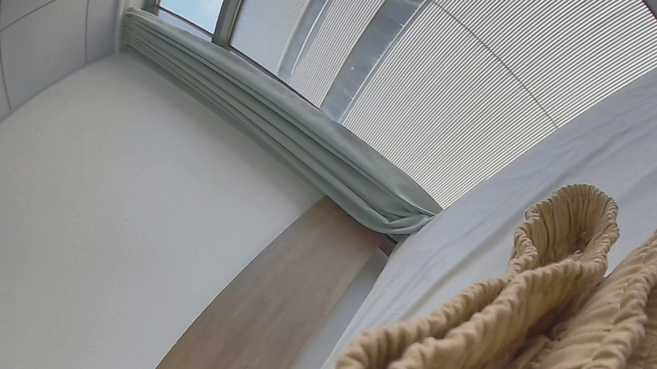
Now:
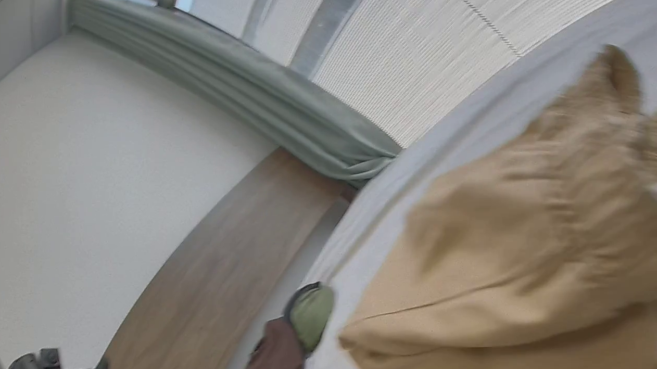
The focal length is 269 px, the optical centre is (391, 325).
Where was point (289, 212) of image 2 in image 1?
[332, 260]
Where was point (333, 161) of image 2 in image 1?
[376, 215]
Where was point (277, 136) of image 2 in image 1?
[323, 186]
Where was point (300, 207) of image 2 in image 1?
[342, 256]
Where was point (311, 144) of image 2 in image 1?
[355, 198]
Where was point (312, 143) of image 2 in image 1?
[356, 197]
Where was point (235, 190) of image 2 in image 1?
[283, 236]
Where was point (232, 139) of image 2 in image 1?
[281, 185]
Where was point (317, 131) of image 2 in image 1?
[362, 186]
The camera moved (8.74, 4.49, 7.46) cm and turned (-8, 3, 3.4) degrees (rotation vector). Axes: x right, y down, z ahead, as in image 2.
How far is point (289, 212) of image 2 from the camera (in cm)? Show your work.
In image 1: (332, 260)
Lens distortion: too large to triangulate
Depth by eye: about 109.4 cm
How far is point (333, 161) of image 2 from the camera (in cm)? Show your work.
In image 1: (376, 215)
Lens distortion: too large to triangulate
Depth by eye: about 110.2 cm
